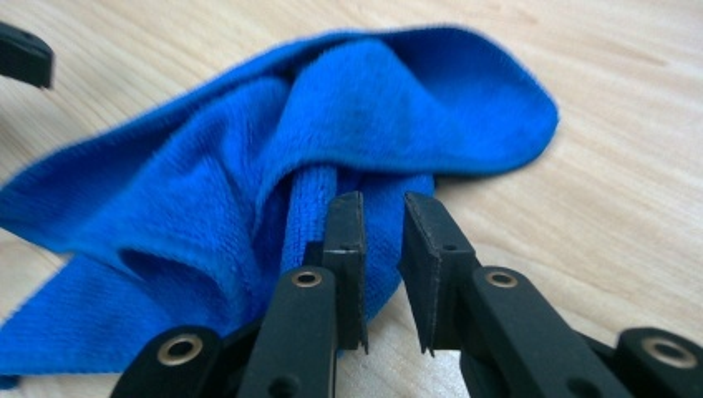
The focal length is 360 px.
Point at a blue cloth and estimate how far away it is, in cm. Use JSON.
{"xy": [181, 201], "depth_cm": 10.5}
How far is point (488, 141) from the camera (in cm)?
16.6
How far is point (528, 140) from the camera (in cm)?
16.5
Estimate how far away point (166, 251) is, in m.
0.094
